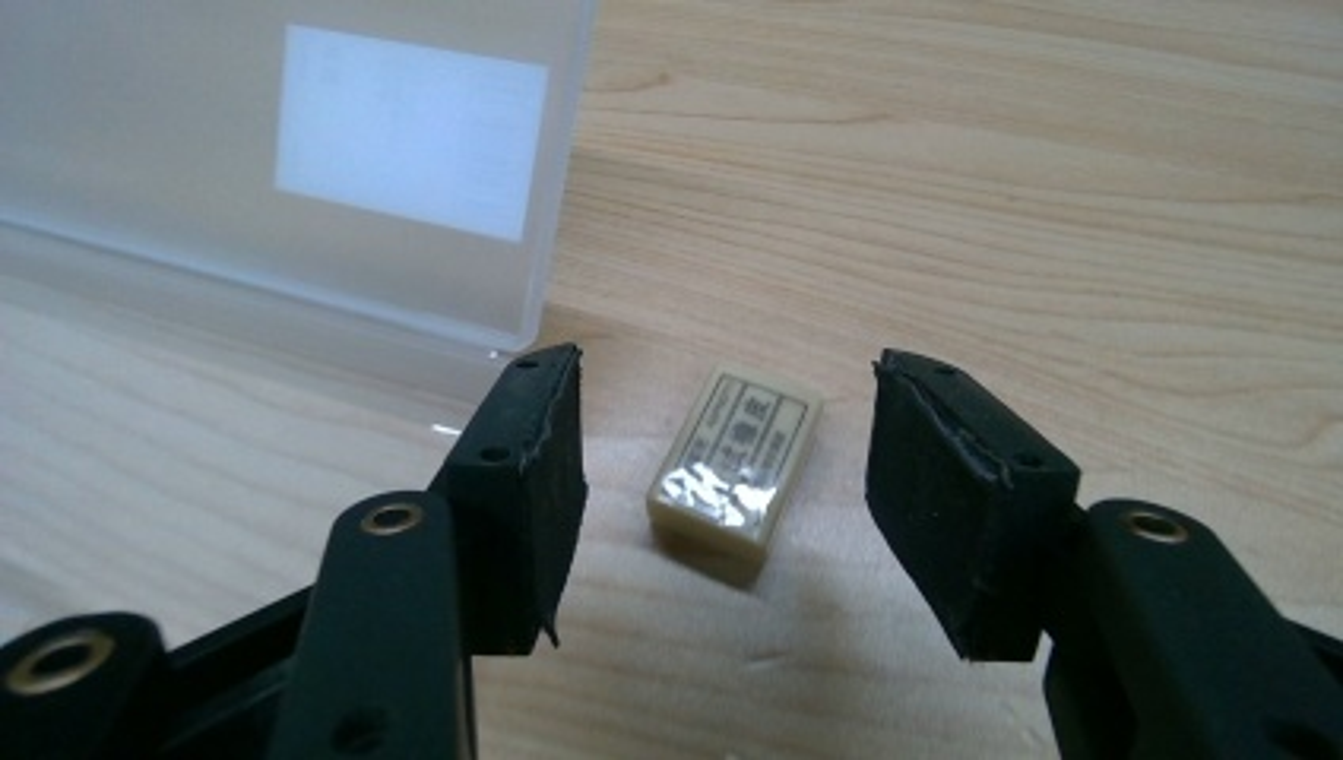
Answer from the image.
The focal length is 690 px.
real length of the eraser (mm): 33
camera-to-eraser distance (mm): 123
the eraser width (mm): 22
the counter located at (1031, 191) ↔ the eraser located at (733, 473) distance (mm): 119
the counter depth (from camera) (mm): 179
